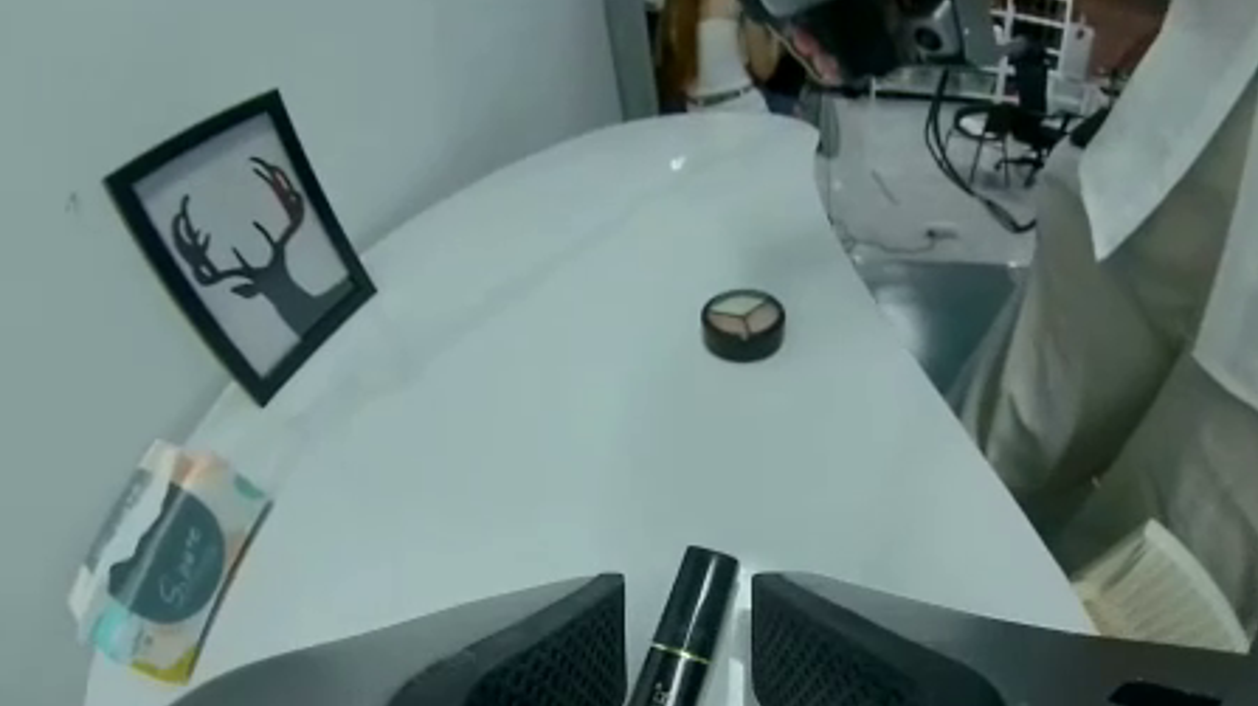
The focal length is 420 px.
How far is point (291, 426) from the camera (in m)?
0.236
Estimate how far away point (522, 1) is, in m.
0.714
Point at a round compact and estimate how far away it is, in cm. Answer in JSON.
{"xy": [744, 324], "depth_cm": 23.6}
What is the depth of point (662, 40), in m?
1.345
